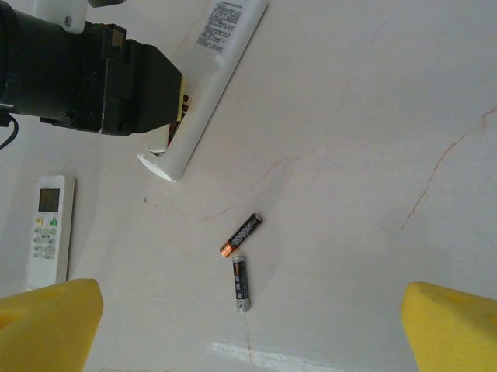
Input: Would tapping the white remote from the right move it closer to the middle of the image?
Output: No
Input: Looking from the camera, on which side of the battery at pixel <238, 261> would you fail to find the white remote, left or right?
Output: Right
